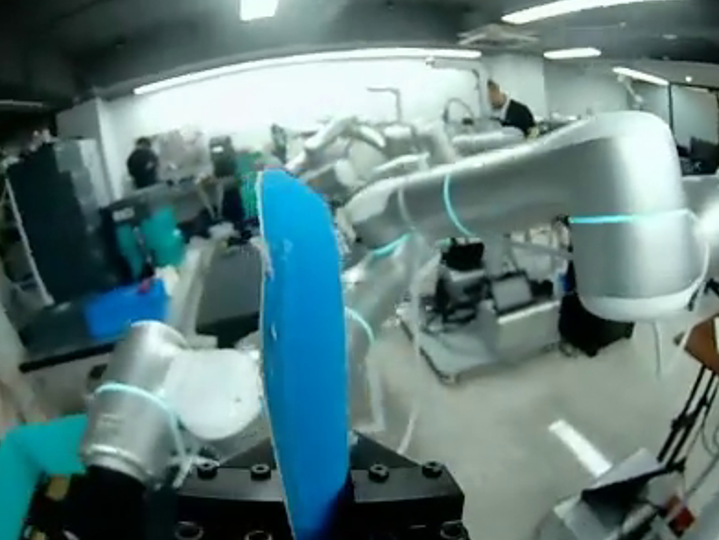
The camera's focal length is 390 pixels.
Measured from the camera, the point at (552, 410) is 1.6 meters away.
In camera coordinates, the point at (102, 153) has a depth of 4.3 meters.
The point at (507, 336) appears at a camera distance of 1.9 meters.
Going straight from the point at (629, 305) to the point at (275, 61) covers 5.4 meters.
